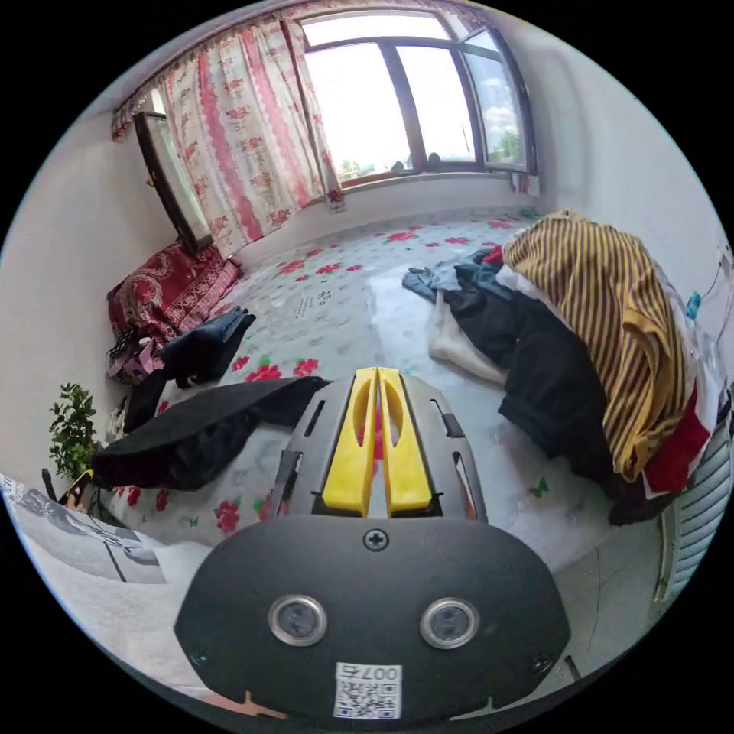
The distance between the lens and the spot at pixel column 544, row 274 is 27.2 centimeters.
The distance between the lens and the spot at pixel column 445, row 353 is 47.1 centimeters.
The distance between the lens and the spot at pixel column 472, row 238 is 100.3 centimeters.
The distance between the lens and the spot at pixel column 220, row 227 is 121.1 centimeters.
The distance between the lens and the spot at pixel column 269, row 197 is 116.6 centimeters.
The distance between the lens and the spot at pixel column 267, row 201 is 118.1 centimeters.
